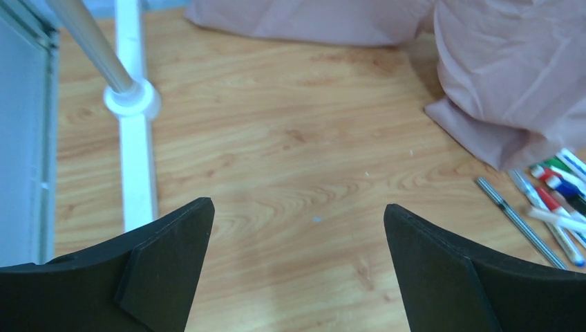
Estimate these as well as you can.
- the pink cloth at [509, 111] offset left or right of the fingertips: right: 21.5 centimetres
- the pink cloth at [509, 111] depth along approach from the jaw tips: 16.3 centimetres
